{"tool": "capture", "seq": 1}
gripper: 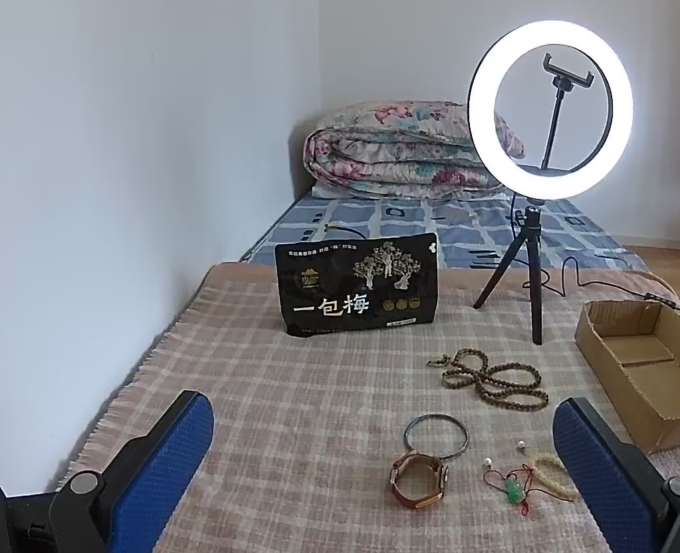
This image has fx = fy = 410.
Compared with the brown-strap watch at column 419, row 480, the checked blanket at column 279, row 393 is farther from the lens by 129 mm.
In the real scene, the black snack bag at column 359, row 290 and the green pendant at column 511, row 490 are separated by 355 mm, point to point.
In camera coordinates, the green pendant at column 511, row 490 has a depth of 338 mm.
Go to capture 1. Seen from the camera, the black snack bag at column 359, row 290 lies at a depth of 605 mm.
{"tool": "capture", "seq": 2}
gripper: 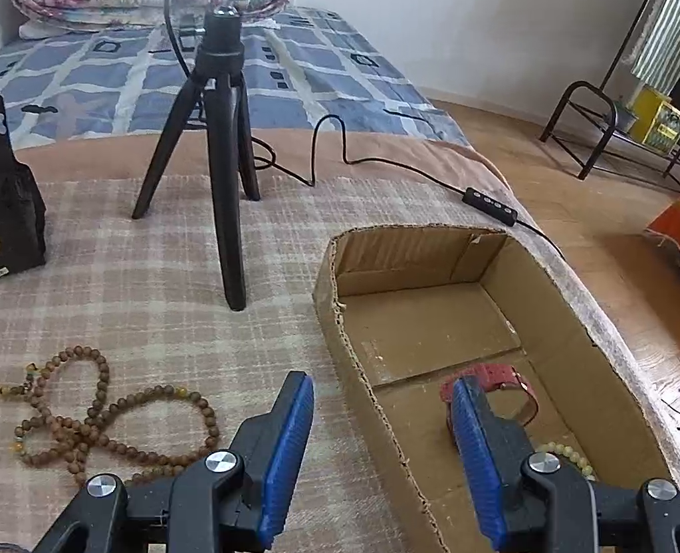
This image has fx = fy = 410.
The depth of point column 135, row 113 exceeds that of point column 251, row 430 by 395 mm.
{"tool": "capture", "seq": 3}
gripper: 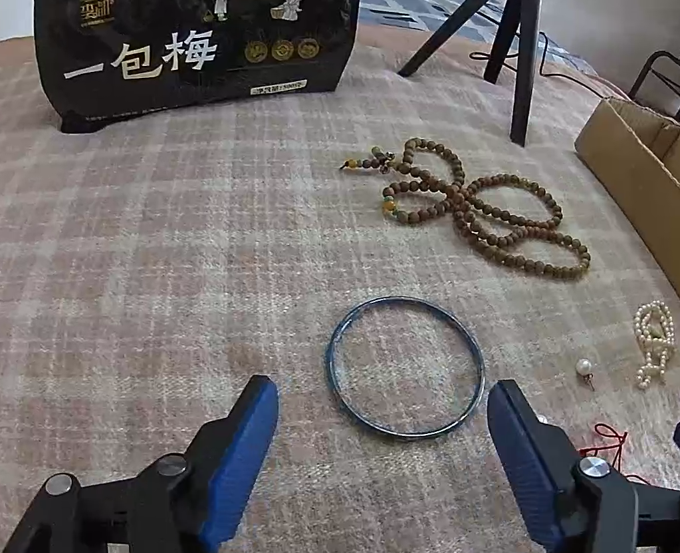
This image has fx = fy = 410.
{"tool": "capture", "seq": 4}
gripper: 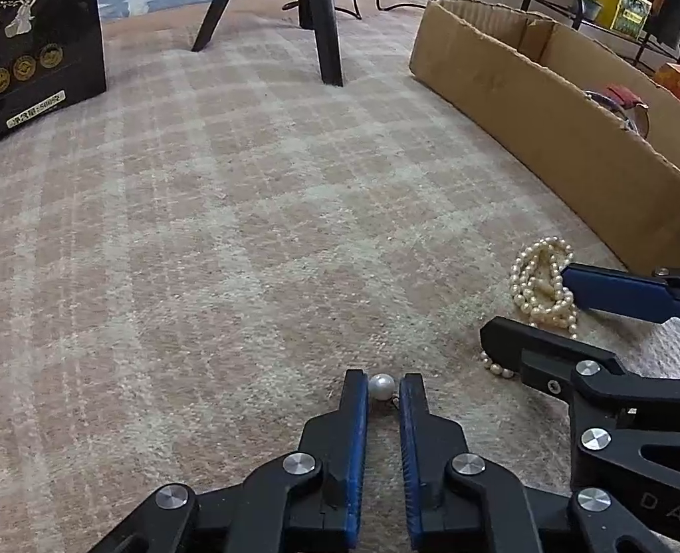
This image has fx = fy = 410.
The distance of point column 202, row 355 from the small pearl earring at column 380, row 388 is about 57 mm.
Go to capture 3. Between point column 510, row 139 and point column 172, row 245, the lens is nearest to point column 172, row 245.
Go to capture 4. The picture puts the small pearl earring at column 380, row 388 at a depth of 119 mm.
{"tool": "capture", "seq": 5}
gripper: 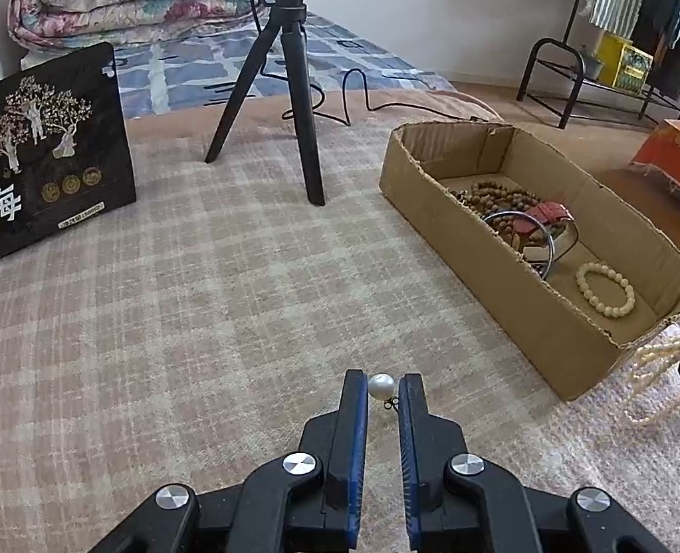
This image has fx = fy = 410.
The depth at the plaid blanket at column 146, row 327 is 242 mm.
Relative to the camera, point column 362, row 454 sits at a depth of 86 mm.
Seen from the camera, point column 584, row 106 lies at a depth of 1976 mm.
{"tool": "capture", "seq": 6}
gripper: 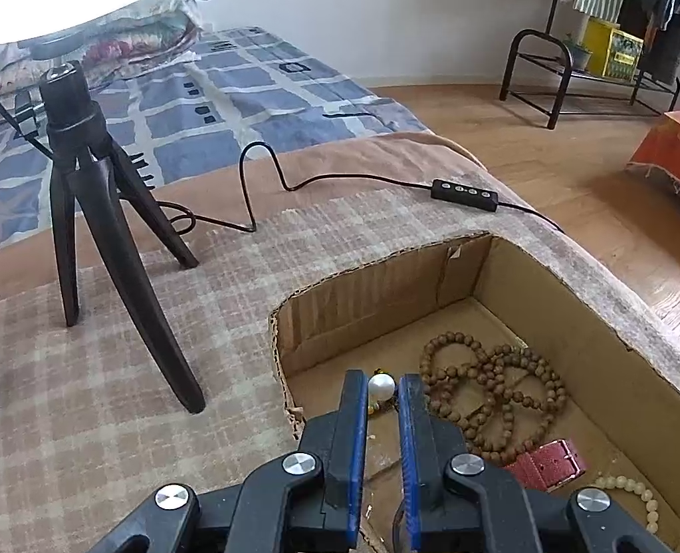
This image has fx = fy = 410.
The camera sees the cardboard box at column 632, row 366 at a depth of 191 mm.
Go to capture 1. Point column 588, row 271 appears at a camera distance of 769 mm.
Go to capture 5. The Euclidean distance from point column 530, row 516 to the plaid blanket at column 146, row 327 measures 242 mm.
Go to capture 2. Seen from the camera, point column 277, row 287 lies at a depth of 314 mm.
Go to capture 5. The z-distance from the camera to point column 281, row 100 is 526 mm.
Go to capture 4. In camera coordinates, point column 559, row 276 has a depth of 161 mm.
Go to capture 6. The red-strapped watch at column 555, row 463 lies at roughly 149 mm from the camera.
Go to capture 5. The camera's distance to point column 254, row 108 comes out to 502 mm.
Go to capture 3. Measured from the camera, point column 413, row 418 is 159 mm away.
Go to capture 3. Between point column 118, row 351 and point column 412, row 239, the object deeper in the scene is point column 412, row 239.
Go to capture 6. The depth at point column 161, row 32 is 762 mm.
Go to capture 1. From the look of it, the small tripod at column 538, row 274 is 570 mm from the camera.
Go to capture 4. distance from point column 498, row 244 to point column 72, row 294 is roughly 178 mm
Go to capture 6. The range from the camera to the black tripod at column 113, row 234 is 188 mm.
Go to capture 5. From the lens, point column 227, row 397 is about 213 mm away.
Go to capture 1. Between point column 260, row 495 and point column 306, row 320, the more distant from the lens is point column 306, row 320.
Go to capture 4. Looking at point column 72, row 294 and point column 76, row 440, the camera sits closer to point column 76, row 440.
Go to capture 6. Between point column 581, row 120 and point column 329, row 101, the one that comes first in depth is point column 329, row 101.
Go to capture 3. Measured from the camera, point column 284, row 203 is 225 mm away.
